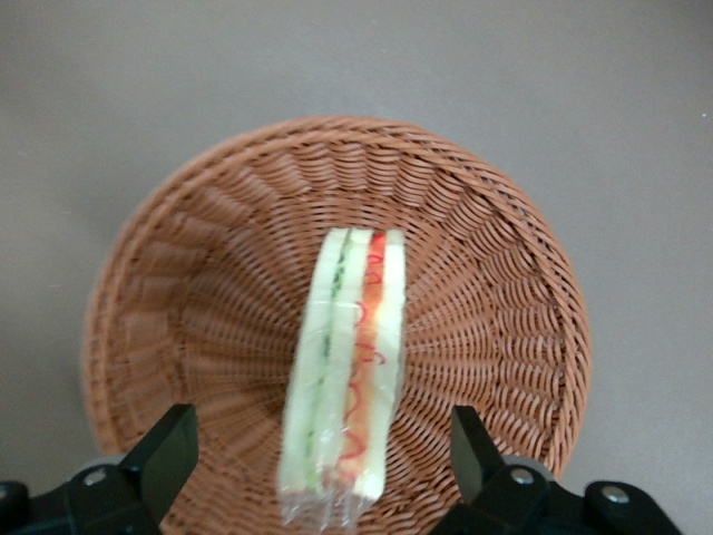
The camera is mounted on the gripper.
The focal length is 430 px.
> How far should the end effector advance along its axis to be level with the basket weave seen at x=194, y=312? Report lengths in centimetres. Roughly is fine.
12 centimetres from the fingertips.
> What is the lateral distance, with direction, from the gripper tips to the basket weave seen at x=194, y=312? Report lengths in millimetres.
Close to 96 millimetres to the left.
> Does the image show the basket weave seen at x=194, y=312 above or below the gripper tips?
The basket weave seen at x=194, y=312 appears above the gripper tips in the image.
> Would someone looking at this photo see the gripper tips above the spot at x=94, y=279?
No.
